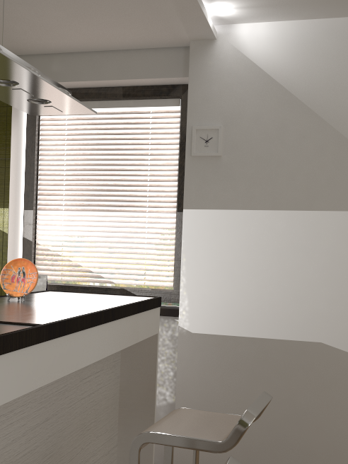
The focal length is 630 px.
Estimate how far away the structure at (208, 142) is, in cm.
379.9
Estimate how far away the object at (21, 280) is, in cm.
286.5
